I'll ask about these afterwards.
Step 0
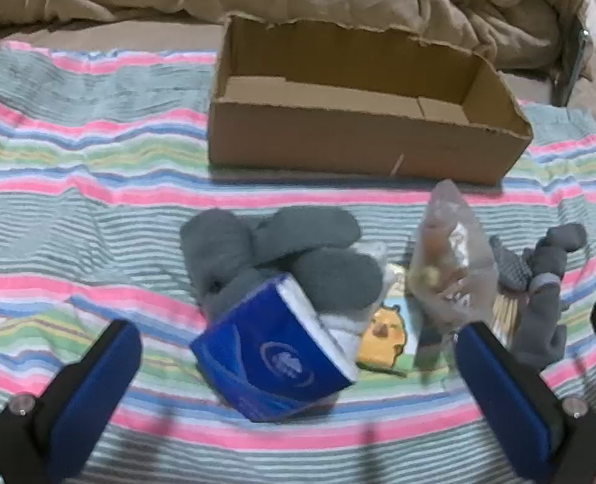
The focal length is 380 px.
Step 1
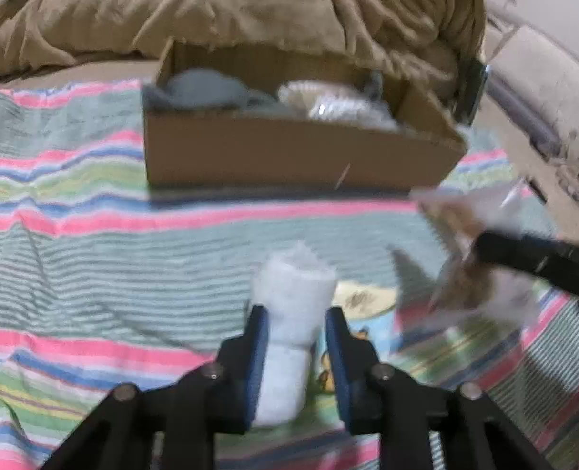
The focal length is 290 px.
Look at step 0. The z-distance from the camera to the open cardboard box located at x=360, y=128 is 24.5 cm.
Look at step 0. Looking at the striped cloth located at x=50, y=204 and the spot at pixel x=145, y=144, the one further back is the spot at pixel x=145, y=144.
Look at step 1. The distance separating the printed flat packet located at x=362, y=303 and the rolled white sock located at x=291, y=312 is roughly 5.3 cm.
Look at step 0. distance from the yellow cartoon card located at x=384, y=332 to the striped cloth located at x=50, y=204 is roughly 24.6 cm
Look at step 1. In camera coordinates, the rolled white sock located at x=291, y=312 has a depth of 12.3 cm.
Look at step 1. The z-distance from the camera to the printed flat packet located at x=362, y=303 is 15.7 cm.
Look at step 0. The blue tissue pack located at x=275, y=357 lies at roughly 15.7 cm from the camera.
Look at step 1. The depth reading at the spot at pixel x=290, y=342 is 12.2 cm.
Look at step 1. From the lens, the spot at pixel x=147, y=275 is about 15.5 cm away.
